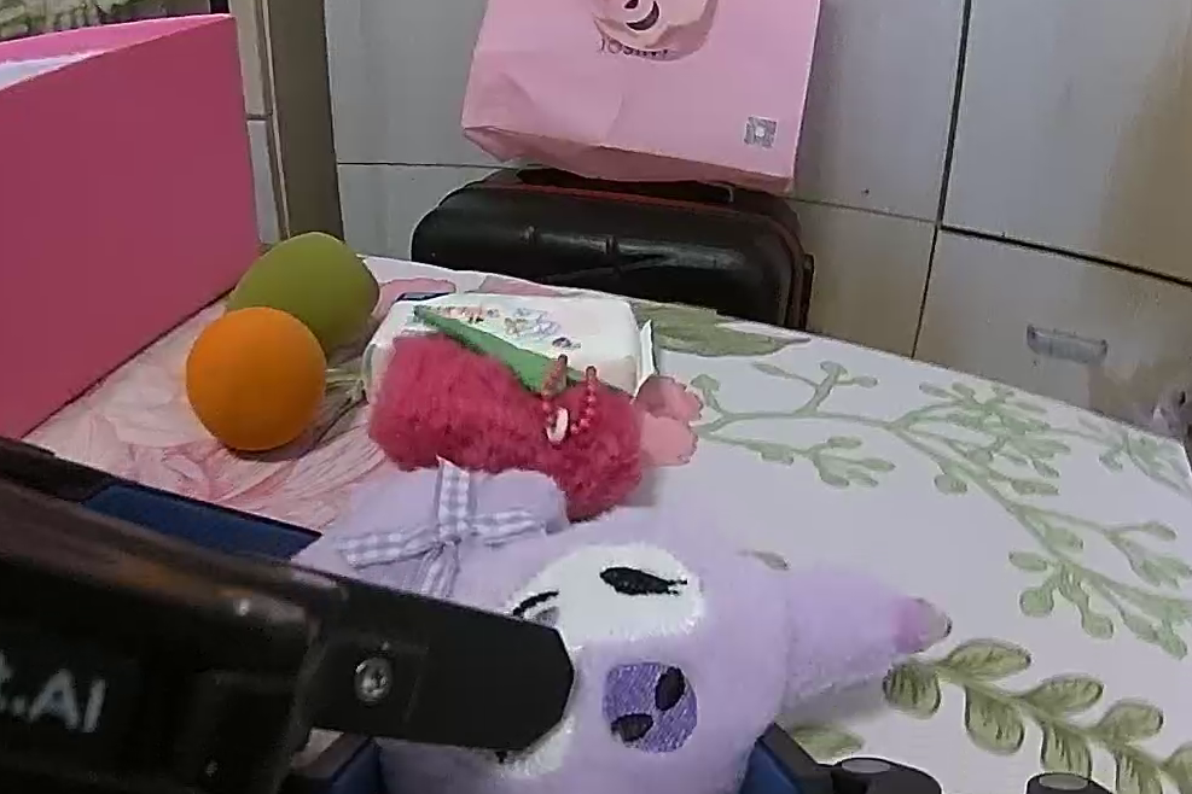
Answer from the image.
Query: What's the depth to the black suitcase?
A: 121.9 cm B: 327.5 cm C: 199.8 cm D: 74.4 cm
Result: D
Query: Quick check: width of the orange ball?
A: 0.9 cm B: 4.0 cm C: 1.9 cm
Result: B
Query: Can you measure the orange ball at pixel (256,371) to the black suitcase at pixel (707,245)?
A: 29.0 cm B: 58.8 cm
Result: B
